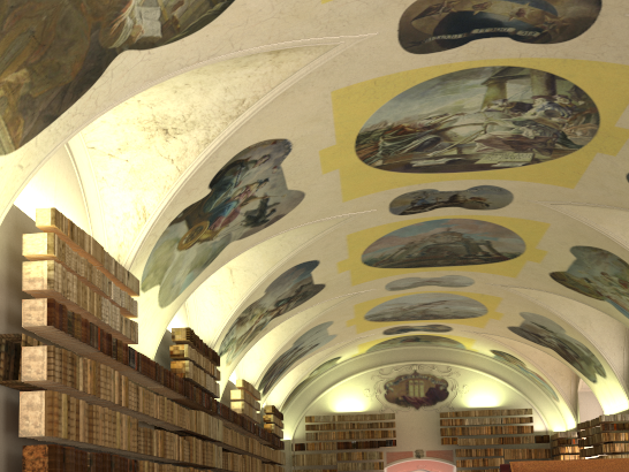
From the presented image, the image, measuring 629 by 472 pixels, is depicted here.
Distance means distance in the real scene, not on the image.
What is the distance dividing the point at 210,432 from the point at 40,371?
10031 millimetres

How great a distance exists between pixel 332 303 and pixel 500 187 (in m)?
9.59

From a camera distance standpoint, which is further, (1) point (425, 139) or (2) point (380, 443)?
(2) point (380, 443)

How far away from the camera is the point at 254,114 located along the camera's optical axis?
1377 centimetres

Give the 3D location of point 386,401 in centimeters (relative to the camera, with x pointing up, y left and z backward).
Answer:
(-636, -277, -3911)

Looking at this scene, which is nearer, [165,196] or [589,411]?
[165,196]

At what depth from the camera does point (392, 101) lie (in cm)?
1523

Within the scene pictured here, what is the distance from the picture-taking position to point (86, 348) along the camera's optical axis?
11.8m

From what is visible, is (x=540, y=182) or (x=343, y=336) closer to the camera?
(x=540, y=182)

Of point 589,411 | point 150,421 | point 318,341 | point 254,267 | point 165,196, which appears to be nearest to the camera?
point 165,196

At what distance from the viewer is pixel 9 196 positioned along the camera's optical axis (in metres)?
10.2

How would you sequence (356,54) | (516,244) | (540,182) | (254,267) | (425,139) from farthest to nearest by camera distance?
(516,244), (254,267), (540,182), (425,139), (356,54)

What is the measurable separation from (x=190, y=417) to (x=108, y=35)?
30.8 feet

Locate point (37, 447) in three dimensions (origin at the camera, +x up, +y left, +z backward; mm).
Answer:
(-2113, 2777, -9969)

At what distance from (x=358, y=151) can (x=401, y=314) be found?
54.3 ft

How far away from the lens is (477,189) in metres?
20.0

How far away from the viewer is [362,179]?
18.4m

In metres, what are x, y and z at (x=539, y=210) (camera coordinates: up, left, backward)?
(0.50, -4.49, -20.84)

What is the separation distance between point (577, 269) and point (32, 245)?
644 inches

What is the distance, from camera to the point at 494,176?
755 inches

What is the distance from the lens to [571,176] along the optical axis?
61.1ft

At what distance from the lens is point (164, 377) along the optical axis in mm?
15844

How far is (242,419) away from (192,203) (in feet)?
36.8
